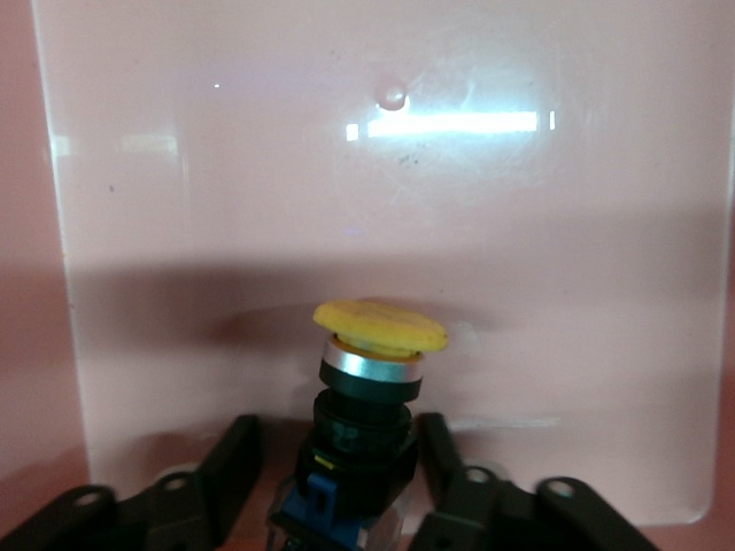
The vector from the button seen at (370, 396) to the pink tray seen at (379, 184) has a length of 0.067 metres.
Looking at the pink tray seen at (379, 184) and the button seen at (370, 396), what sits nearer the lens is the button.
Between pixel (340, 335) and pixel (666, 370), the lens is nearest to pixel (340, 335).
Pixel (188, 186) sits 0.143 metres from the camera.
Pixel (674, 488) sits 0.155 metres from the camera.
As far as I can tell, pixel (209, 397) is 0.151 metres from the camera.
A straight line from pixel (38, 413) to pixel (188, 186) would be 0.087 metres long.
Looking through the camera, pixel (356, 179) is about 0.143 metres away.
